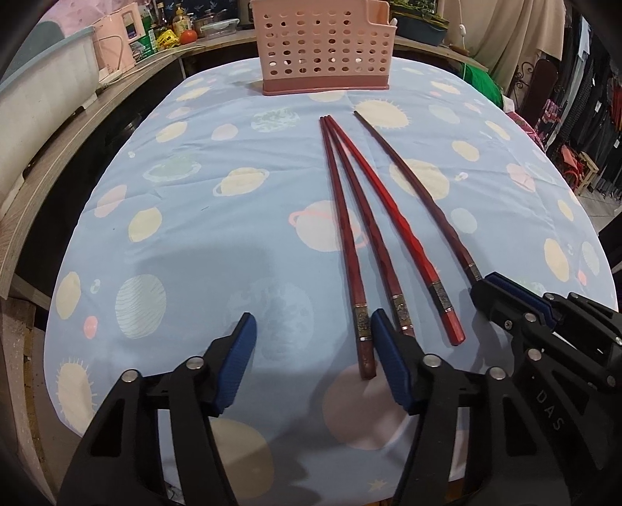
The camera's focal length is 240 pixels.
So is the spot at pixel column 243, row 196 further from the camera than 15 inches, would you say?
no

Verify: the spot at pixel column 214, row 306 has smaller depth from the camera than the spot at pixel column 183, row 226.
yes

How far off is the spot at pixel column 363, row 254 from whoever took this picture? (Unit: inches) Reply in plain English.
Depth: 5.7 inches.

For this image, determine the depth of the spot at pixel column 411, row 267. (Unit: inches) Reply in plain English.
The camera is 5.5 inches from the spot at pixel column 411, row 267.

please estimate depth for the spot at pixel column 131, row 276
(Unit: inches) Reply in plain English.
About 5.4 inches.

